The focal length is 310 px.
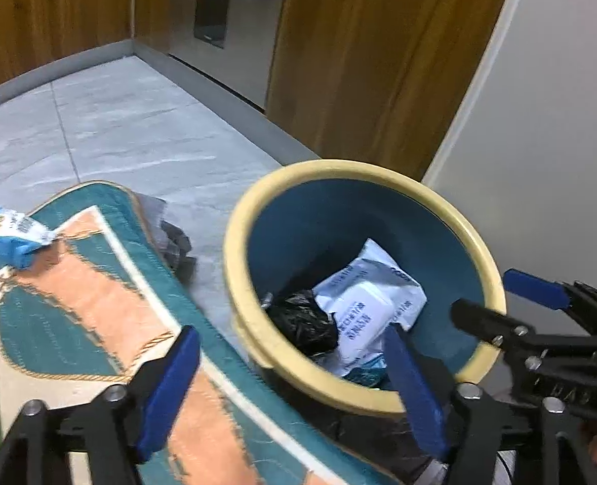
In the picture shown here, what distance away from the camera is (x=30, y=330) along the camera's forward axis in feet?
0.565

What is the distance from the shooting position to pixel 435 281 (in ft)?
1.114

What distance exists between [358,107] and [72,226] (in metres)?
0.465

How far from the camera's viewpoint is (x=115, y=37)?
104.8 cm

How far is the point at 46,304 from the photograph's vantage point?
7.50 inches

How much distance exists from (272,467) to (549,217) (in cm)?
33.6

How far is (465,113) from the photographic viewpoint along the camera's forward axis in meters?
0.274

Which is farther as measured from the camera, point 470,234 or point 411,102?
point 411,102

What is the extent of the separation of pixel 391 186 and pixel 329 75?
300 mm

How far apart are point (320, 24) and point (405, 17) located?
0.172 m

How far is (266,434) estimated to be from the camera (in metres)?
0.170

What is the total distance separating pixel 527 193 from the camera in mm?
257

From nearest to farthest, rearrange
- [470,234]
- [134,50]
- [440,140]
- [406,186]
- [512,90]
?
[512,90] → [470,234] → [406,186] → [440,140] → [134,50]

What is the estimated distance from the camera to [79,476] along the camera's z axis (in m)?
0.120

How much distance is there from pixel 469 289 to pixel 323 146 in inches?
16.60

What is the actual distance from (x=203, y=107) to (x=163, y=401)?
98.2 centimetres

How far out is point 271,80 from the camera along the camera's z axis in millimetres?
624

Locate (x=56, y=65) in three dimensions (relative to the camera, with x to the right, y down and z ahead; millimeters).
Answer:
(-1084, -820, 914)

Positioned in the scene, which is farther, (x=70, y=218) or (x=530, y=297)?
(x=70, y=218)

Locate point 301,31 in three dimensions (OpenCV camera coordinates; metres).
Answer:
(0.008, -0.405, 0.499)

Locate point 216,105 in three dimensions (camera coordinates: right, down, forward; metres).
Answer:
(-0.241, -0.410, 0.843)

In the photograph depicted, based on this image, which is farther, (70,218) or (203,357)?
(70,218)

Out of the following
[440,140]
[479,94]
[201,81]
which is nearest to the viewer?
[479,94]
